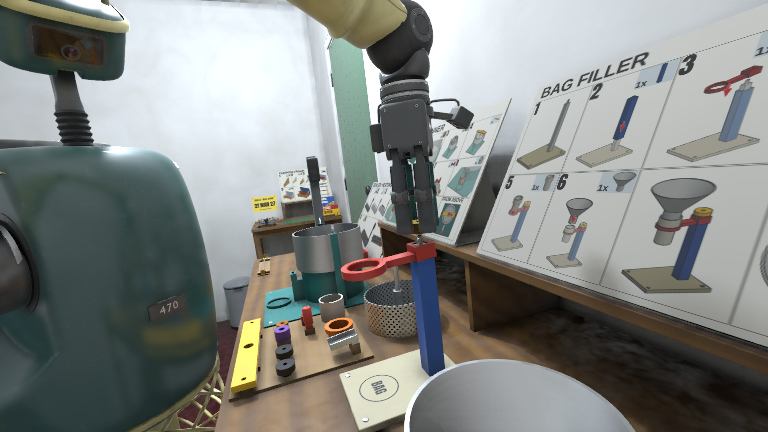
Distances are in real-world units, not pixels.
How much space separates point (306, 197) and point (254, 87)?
3.343 ft

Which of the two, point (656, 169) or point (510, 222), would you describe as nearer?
point (656, 169)

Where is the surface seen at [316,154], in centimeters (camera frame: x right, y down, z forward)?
(-61.4, -55.9, 290.6)

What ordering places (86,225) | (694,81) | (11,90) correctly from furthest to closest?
(11,90)
(86,225)
(694,81)

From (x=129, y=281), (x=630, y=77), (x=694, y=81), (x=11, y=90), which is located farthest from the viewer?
(x=11, y=90)

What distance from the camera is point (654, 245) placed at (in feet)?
0.991

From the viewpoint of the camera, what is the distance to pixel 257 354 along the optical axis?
543 millimetres

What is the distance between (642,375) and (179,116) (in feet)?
10.000

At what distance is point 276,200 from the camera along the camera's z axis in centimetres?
282.5

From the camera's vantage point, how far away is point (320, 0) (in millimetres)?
321

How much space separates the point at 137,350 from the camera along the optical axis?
51.1 cm

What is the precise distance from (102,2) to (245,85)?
92.80 inches

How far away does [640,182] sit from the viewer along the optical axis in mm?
335

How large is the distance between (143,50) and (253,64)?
771 millimetres

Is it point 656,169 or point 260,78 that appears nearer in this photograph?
point 656,169

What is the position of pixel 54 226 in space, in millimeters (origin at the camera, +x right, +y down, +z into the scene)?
(-462, 15, 448)

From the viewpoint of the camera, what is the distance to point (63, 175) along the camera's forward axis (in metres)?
0.462

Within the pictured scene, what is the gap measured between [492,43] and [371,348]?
2.231ft

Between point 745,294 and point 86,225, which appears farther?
point 86,225

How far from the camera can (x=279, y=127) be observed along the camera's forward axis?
2.782 metres

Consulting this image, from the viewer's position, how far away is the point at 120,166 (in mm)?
516

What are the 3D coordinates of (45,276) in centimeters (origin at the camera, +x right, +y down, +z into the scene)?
(-46.7, 8.3, 44.1)

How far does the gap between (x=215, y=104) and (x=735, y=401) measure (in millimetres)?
3071
